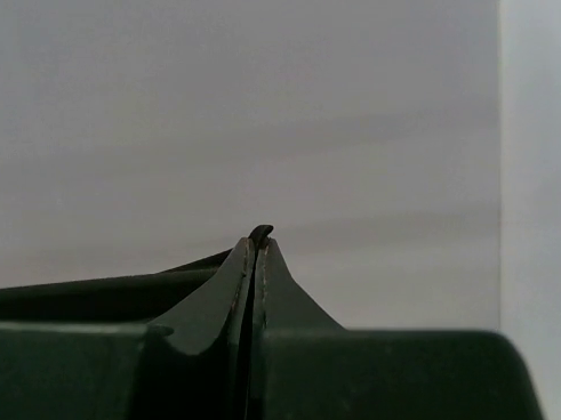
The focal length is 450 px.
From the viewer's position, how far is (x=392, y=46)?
71.0cm

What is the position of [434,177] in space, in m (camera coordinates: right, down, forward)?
(0.271, -0.057, 0.786)

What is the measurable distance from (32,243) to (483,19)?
93.1 cm

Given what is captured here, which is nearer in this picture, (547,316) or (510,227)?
(547,316)

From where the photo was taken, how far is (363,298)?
0.881m

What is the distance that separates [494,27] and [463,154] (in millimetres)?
206

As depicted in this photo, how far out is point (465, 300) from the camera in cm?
86.1

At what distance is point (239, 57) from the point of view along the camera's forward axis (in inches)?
29.19

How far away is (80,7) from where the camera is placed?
0.736 metres

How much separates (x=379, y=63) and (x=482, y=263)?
16.35 inches

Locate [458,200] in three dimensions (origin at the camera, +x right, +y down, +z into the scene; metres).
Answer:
(0.318, -0.017, 0.797)

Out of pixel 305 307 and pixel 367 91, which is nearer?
pixel 305 307

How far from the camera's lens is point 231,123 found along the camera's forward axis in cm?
78.5

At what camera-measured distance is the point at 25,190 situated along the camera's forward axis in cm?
87.2

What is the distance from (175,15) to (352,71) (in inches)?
12.06

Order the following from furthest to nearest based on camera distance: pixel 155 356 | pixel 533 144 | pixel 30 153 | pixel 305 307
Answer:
pixel 30 153
pixel 533 144
pixel 305 307
pixel 155 356

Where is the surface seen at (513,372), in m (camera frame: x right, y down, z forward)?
(0.017, 0.012, 0.033)

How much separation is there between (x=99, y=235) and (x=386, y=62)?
63.2 cm

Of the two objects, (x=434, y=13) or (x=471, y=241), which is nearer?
(x=434, y=13)

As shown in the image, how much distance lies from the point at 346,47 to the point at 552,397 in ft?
2.014

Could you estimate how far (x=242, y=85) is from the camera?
0.757m

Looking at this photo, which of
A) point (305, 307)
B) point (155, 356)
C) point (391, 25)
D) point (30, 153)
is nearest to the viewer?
point (155, 356)

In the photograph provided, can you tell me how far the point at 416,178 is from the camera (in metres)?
0.790
